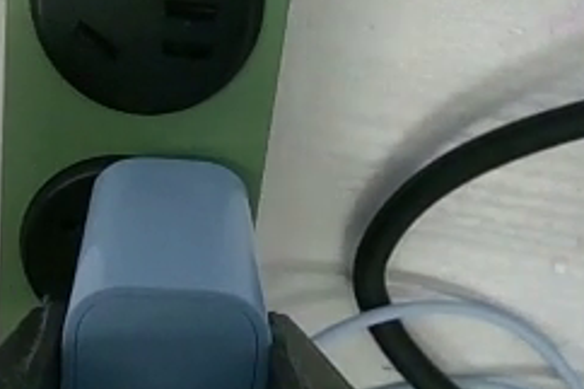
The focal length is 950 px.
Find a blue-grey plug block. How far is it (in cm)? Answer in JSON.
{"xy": [165, 315], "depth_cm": 12.6}
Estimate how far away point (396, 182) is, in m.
0.194
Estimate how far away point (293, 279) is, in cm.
20.5
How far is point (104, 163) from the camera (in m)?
0.161
